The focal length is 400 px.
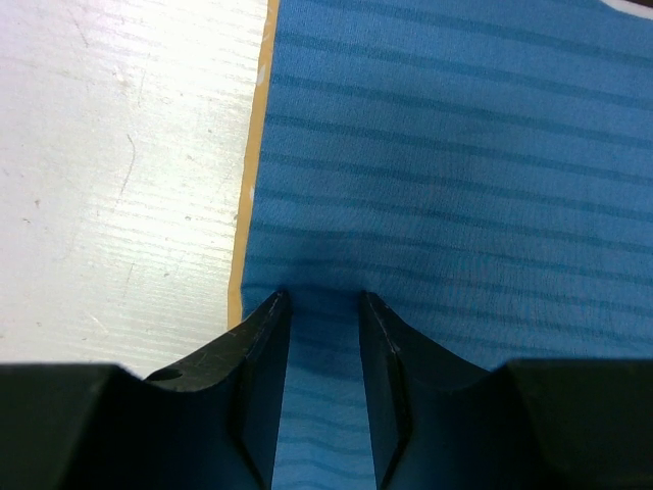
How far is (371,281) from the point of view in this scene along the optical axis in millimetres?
143

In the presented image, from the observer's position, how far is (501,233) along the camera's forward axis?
138 mm

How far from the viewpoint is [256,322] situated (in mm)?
109

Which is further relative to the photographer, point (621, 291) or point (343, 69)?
point (621, 291)

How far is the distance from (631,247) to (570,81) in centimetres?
6.2

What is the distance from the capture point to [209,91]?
128mm

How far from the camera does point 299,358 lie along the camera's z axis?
0.501ft

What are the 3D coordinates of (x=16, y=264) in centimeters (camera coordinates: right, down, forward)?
(-11.3, 0.8, 14.7)

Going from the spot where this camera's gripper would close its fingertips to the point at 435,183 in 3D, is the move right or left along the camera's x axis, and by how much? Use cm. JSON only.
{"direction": "right", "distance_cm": 3.7}

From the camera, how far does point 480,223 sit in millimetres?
136

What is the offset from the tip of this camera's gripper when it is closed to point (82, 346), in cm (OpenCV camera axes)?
(-9.5, 2.0, 0.8)

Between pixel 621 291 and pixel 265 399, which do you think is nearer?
pixel 265 399

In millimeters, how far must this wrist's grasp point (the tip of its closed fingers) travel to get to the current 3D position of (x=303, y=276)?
13

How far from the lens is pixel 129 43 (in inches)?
4.87

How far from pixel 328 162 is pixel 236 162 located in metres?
0.031

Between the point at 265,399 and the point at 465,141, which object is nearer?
the point at 265,399

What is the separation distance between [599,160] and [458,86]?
53mm

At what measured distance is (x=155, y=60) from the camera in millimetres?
125

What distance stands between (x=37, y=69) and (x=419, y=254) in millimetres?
139

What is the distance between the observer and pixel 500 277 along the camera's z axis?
0.143m

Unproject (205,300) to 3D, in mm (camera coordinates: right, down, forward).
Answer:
(-44, 21, 150)

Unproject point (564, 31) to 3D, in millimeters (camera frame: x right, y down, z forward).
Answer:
(72, -63, 118)

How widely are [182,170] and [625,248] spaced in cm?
15.6

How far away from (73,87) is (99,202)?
3.8 cm

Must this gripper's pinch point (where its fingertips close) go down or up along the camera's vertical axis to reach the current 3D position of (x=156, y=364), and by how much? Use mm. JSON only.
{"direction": "down", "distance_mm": 28}
